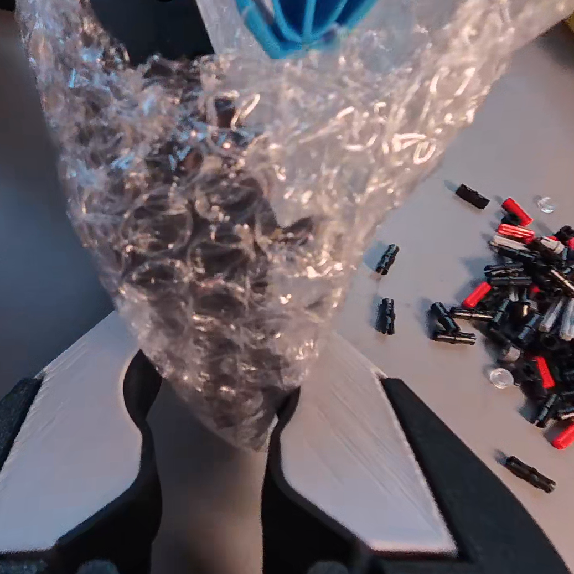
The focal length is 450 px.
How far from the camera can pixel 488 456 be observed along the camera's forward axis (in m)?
0.178

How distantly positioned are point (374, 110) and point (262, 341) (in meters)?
0.038

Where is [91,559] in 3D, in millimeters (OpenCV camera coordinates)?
(-28, 40, 57)

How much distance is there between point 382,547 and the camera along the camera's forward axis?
63 mm

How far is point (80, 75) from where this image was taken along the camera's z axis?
64 millimetres

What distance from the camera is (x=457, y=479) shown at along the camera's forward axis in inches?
2.96

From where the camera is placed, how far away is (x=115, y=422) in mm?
76

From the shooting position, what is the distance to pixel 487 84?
68 millimetres

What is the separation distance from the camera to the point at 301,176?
0.064 m

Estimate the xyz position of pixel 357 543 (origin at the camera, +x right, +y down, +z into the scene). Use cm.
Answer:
(1.0, 3.7, 6.2)

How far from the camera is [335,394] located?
9.1 centimetres

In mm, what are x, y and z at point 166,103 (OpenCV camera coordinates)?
(-17, -25, 62)

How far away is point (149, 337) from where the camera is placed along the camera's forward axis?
77 millimetres
